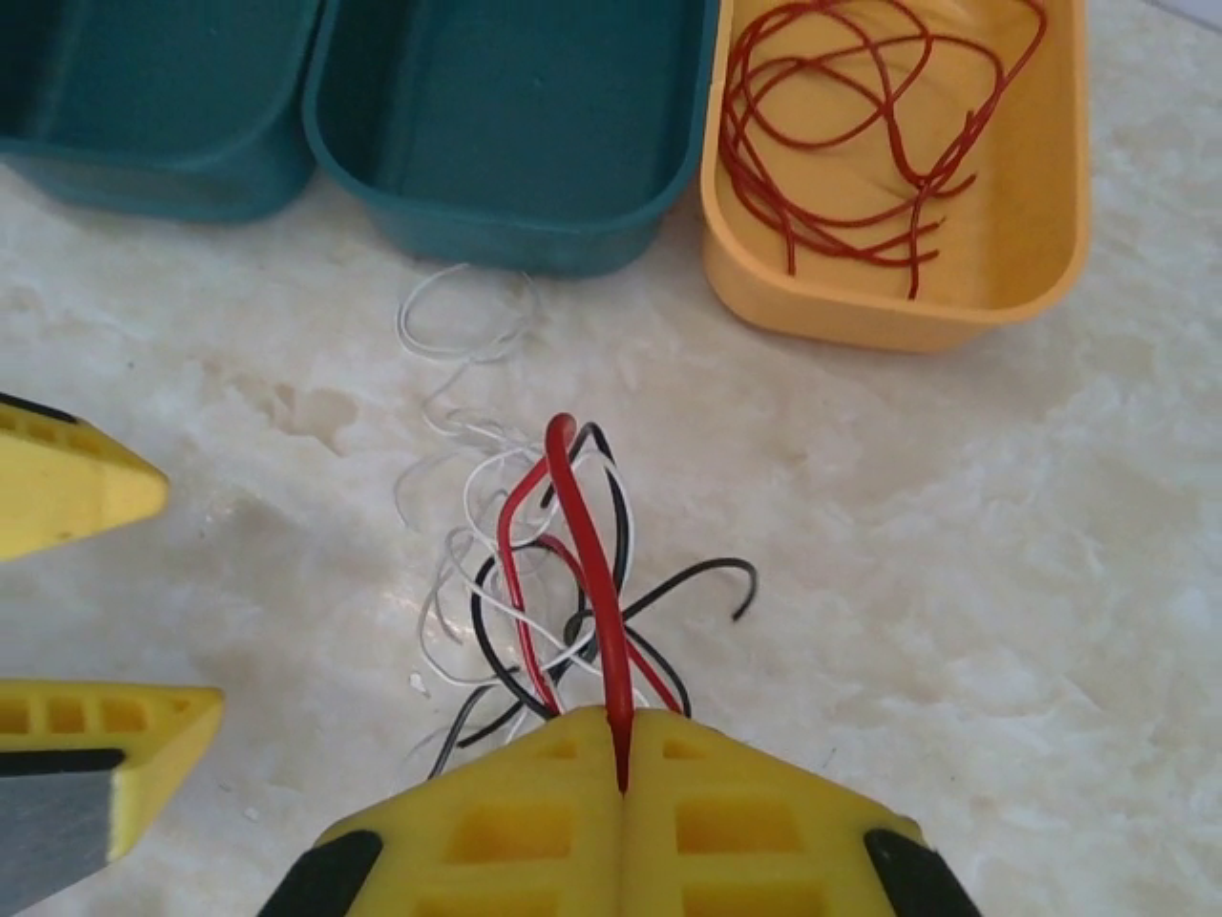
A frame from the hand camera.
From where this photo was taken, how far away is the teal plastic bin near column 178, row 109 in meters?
0.369 m
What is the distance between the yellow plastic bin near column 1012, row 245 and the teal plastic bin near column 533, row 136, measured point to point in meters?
0.239 m
